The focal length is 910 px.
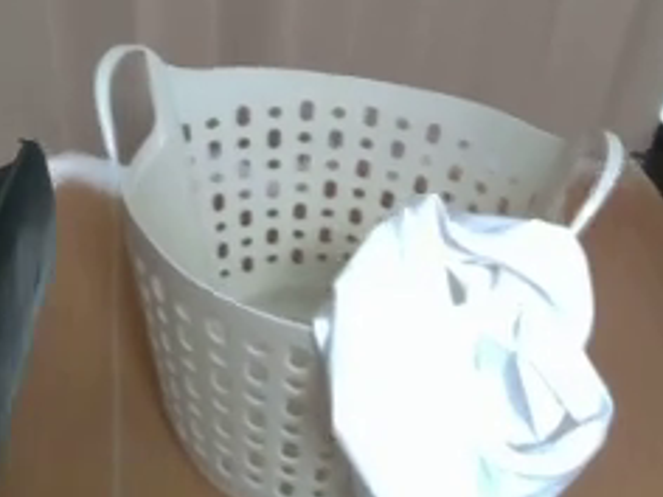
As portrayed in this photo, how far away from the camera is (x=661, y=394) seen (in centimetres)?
107.2

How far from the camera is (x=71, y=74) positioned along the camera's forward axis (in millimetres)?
1204

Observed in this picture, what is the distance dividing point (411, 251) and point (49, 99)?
72.9cm

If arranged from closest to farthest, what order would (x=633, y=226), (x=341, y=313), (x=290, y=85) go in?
1. (x=341, y=313)
2. (x=290, y=85)
3. (x=633, y=226)

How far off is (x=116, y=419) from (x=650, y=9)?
887 millimetres

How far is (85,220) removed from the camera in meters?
1.208

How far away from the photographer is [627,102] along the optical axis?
1363 mm

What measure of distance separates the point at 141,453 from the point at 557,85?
2.569 feet

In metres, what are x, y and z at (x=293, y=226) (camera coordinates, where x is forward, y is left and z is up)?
(1.052, 0.044, 0.027)

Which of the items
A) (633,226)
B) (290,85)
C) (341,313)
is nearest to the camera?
(341,313)

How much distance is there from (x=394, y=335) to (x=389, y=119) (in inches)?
14.93

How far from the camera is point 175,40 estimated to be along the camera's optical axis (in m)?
1.180

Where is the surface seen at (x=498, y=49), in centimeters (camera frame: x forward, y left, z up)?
(126.9, -23.0, 27.7)

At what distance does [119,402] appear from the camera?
3.252 ft

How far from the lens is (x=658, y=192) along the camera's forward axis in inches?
54.29

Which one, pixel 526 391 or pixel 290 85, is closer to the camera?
pixel 526 391

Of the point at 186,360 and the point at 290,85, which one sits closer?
the point at 186,360

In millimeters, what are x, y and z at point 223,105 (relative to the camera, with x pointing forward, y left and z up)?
(937, 111, 147)

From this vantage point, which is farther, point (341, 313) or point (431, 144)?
point (431, 144)

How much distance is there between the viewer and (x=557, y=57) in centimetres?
129.0

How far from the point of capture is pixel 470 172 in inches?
37.51

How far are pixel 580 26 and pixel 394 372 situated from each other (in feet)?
2.613

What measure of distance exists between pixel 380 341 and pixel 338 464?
0.650 ft
